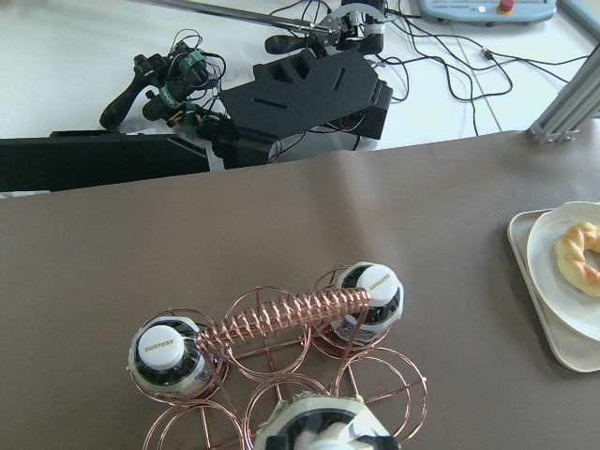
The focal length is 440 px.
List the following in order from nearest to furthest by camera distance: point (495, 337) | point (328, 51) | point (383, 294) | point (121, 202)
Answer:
point (383, 294)
point (495, 337)
point (121, 202)
point (328, 51)

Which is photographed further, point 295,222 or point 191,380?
point 295,222

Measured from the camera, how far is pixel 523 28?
0.96 m

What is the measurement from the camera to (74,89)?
0.79 m

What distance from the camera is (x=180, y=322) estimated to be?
35.5 centimetres

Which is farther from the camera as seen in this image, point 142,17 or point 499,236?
point 142,17

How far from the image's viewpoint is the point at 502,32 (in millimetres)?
947

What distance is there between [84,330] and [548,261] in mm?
605

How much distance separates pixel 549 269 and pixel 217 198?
46.2cm

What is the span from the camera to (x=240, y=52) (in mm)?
852

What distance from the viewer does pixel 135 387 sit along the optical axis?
0.50m

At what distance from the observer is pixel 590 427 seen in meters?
0.51

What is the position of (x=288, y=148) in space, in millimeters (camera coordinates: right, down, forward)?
(-21, -134, 741)

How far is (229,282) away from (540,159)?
0.51 meters

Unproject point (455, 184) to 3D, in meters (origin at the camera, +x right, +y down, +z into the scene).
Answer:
(0.228, -0.064, 0.642)

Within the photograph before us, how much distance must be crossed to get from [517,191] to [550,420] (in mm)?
312

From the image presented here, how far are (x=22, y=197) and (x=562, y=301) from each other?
2.394 feet

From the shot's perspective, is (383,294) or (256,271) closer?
(383,294)

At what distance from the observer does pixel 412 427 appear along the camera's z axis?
0.50m

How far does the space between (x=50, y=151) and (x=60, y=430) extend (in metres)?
0.35

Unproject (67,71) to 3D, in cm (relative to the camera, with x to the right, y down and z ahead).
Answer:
(-43.1, -28.8, 80.4)

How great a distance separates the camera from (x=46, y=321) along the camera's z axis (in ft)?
1.71

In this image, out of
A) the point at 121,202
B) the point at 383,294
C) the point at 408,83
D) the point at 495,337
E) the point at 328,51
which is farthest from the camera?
the point at 408,83
